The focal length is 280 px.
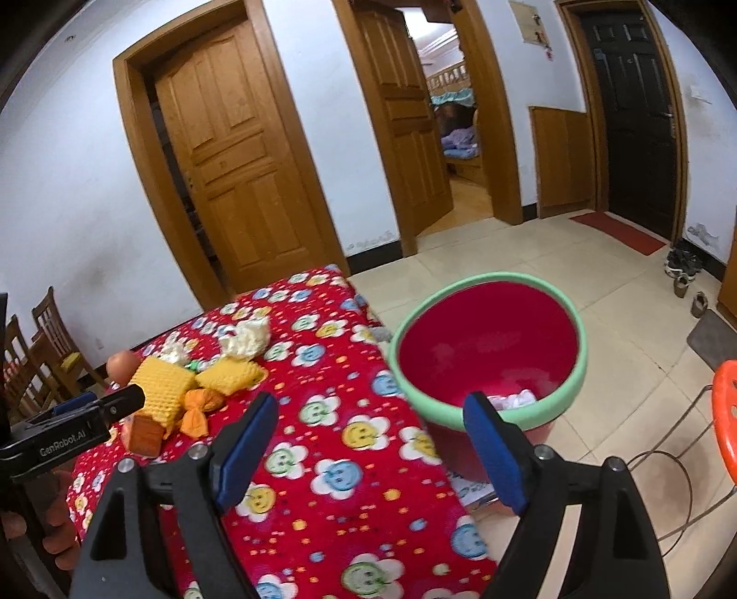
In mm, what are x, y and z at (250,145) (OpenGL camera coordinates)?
(-721, 1065, -1369)

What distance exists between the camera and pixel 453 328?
1.382 feet

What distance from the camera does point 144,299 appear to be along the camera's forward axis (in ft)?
4.71

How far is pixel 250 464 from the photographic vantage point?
7.9 cm

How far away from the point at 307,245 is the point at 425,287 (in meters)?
0.83

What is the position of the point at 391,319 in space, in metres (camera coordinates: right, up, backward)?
(0.105, 0.006, -1.290)

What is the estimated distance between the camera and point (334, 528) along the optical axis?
158mm

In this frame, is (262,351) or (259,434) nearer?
(259,434)

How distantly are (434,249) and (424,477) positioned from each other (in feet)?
5.64

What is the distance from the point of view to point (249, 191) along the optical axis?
5.071 feet

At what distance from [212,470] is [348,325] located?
0.29 meters

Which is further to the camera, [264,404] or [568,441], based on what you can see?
[568,441]

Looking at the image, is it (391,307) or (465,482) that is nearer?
(465,482)

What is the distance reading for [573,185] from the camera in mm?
1662

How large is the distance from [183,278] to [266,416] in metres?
1.77

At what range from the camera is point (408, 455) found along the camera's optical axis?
0.19 metres

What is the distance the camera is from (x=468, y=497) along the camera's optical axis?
1.200 feet

